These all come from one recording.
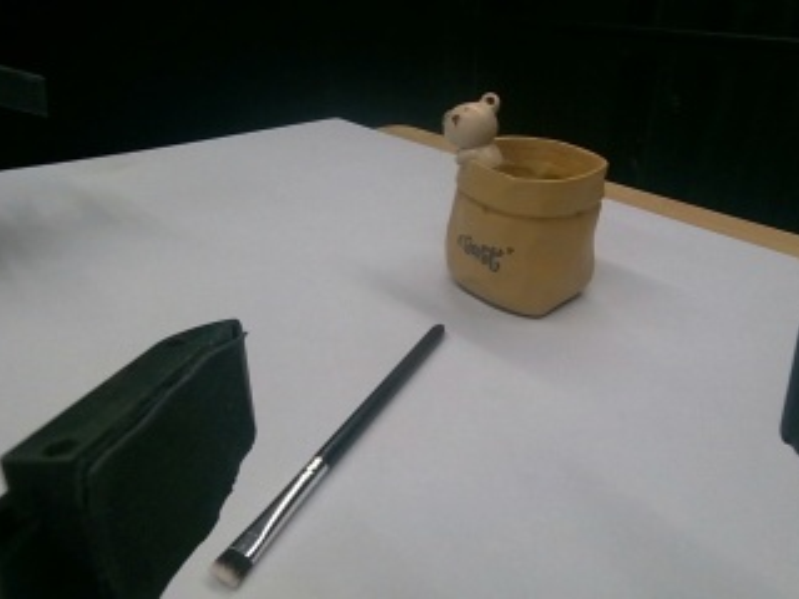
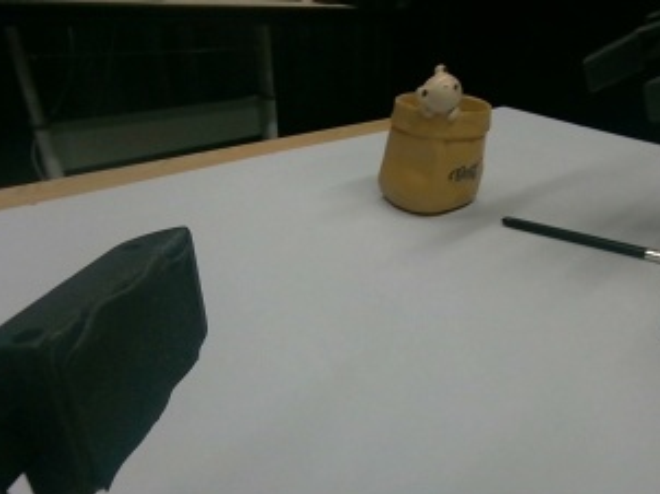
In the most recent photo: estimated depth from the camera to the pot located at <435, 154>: 34.6 cm
